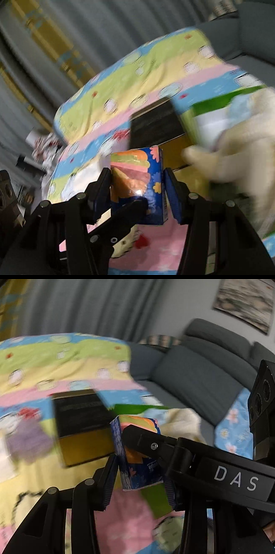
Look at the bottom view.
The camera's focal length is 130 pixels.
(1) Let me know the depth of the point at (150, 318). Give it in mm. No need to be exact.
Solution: 1114mm
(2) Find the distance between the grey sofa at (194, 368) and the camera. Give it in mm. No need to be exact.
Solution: 732mm
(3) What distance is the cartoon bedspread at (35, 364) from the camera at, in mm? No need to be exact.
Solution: 390mm
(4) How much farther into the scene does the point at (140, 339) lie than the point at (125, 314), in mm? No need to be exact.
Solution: 298mm
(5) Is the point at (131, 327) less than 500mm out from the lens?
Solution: No
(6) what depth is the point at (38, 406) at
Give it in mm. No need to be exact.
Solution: 320mm
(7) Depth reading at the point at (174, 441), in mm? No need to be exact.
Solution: 77mm
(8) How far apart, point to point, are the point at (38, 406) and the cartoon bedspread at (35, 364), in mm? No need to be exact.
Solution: 235mm
